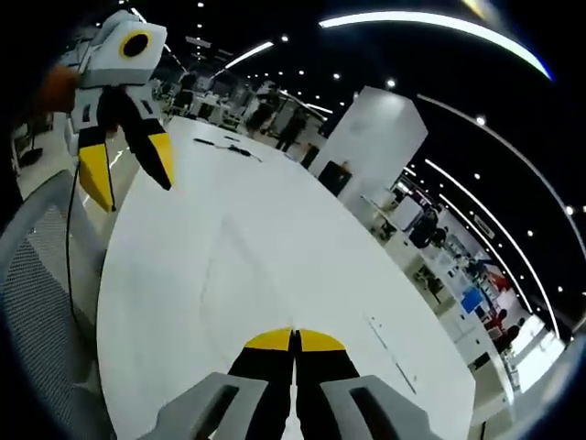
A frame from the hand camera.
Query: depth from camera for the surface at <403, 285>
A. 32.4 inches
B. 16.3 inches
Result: A.
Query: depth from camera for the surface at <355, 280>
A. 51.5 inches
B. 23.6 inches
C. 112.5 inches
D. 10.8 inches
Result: B.
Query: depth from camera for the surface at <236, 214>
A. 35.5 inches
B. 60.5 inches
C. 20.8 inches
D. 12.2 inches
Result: C.
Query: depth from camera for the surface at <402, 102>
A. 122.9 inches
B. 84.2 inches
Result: B.
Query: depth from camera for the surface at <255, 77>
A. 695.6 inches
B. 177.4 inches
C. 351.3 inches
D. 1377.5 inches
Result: B.
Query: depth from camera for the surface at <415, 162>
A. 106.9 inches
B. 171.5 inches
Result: B.
